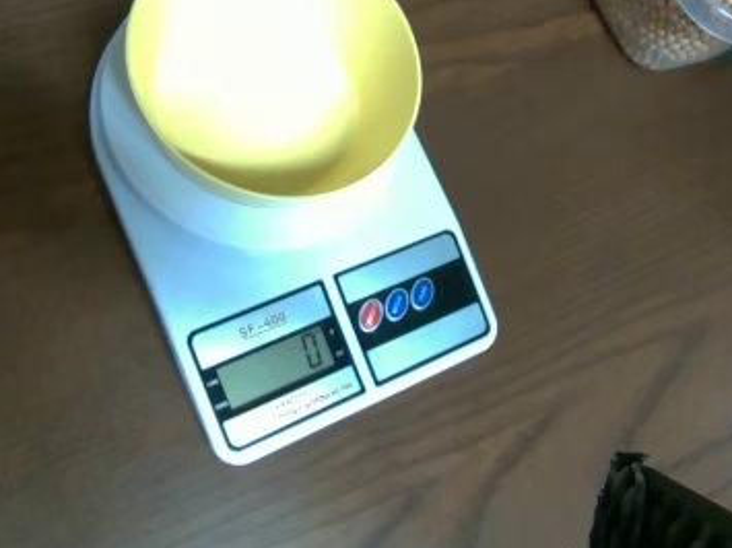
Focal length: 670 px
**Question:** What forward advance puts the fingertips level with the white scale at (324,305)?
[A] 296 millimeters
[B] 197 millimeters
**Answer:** [B] 197 millimeters

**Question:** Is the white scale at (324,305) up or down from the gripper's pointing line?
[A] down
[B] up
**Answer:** [A] down

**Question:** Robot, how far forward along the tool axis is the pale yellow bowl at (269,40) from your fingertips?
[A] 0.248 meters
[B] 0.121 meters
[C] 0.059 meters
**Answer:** [A] 0.248 meters

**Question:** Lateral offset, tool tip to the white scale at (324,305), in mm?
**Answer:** 18 millimeters right

